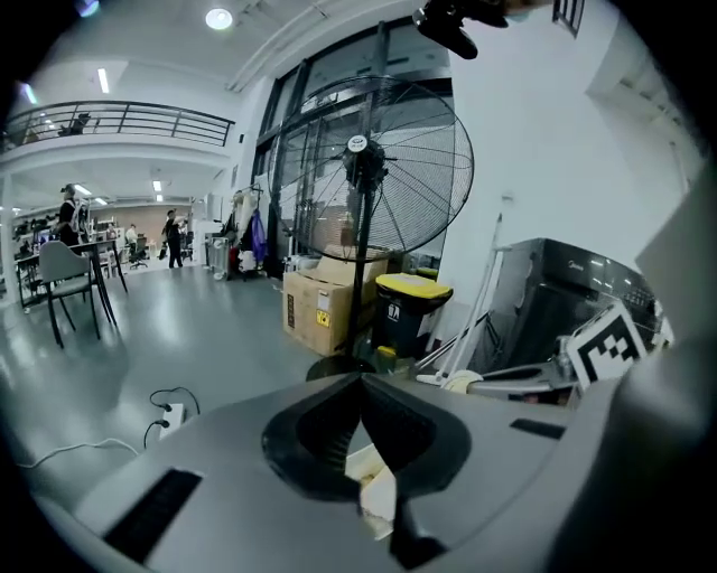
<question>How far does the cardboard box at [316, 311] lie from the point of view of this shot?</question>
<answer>99.7 cm.</answer>
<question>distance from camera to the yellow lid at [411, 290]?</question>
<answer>88.3 cm.</answer>
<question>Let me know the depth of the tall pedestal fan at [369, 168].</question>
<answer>51.9 cm.</answer>
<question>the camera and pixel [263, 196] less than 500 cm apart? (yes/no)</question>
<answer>Yes.</answer>
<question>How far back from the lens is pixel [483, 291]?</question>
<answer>60.0 cm.</answer>
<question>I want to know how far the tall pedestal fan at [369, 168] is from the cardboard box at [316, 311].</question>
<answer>79.3 cm.</answer>
